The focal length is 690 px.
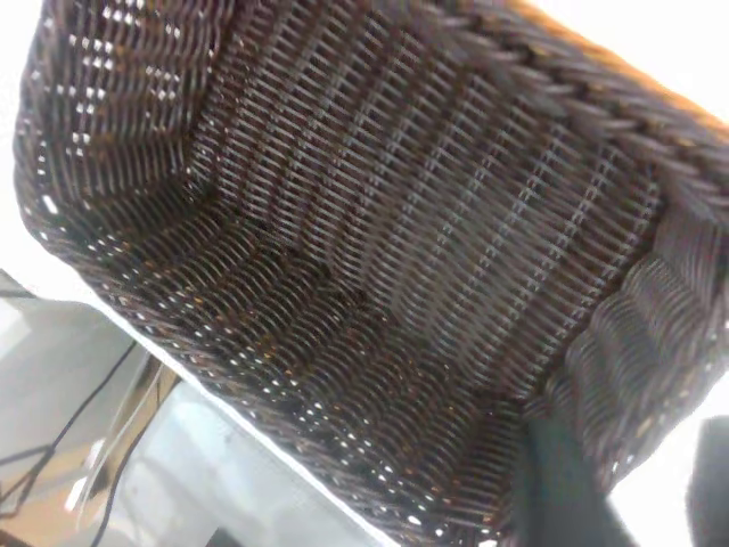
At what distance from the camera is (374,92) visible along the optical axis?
360 mm

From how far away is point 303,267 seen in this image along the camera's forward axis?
39.3cm

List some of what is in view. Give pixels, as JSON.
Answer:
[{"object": "black basket", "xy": [376, 262]}, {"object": "brown basket", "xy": [638, 72]}]

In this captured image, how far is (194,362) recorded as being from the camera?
318mm

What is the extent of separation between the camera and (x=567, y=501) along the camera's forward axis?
0.310 ft

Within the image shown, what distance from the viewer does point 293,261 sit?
1.291 ft

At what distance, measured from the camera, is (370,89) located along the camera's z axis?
36.1 centimetres
